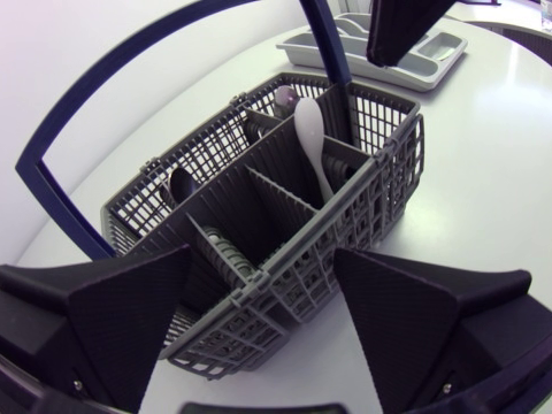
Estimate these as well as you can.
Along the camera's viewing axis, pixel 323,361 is 17.7 centimetres out.
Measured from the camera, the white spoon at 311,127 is 17.6 centimetres away.
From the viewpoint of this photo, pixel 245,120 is 24.7 centimetres away.
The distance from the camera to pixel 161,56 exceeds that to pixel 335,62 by 38.0 centimetres.
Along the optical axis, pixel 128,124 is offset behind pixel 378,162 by 43.2 centimetres.
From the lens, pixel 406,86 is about 35.1 centimetres away.
